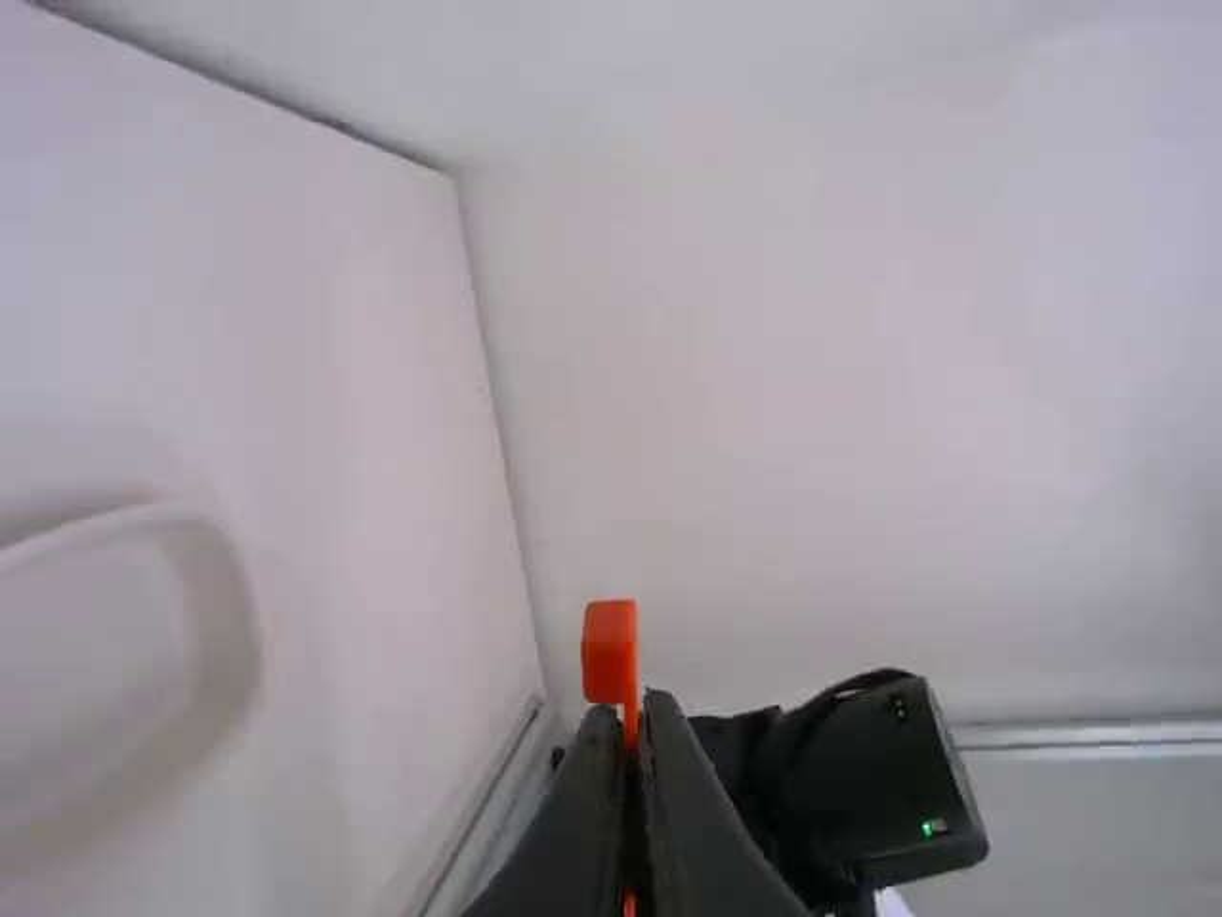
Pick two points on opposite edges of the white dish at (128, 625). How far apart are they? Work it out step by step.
True size ≈ 14.6 cm
Edge pixels: (129, 509), (129, 812)
Size in pixels = 812 - 509 = 303 px
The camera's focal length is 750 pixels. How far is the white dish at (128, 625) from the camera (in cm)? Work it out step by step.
Distance from the camera = focal length * true size / size in pixels = 750 * 14.6 / 303 = 36.1 cm
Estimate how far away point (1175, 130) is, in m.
0.774
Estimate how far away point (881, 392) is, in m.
0.882
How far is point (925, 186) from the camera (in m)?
0.828
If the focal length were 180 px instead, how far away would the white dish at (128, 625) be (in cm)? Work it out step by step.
Distance from the camera = focal length * true size / size in pixels = 180 * 14.6 / 303 = 8.7 cm
